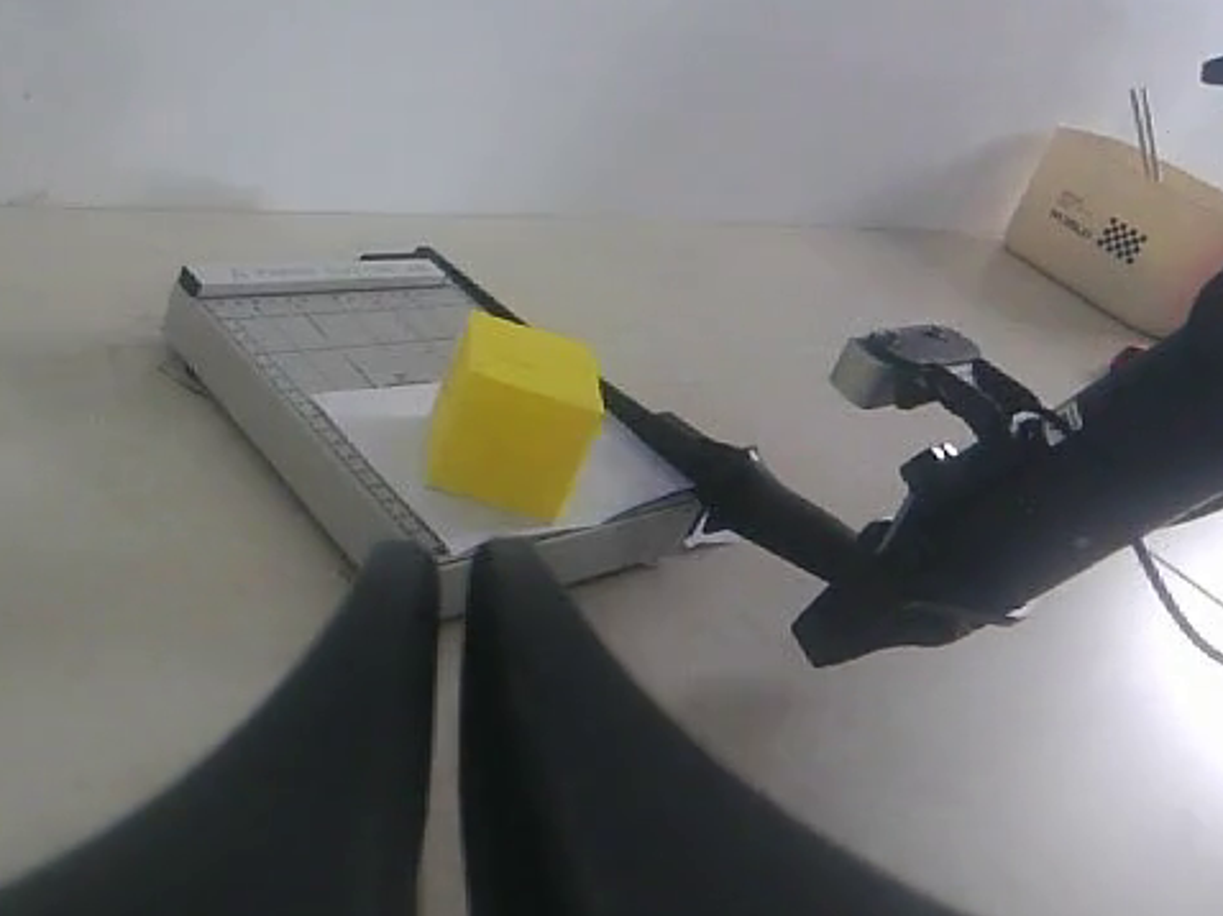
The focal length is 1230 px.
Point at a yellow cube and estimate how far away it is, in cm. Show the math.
Position in the image: (515, 423)
Edge pixels: (490, 502), (544, 331)
Size in the image = √((544 - 490)² + (502 - 331)²) = 179 px
Physical size ≈ 8.0 cm
Distance = focal length × physical size / size in the image = 1230 × 8.0 / 179 = 55.0 cm
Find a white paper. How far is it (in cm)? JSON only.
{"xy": [623, 477], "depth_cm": 58.6}
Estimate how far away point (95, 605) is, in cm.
45.9
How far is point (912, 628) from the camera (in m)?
0.517
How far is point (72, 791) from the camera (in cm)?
38.9
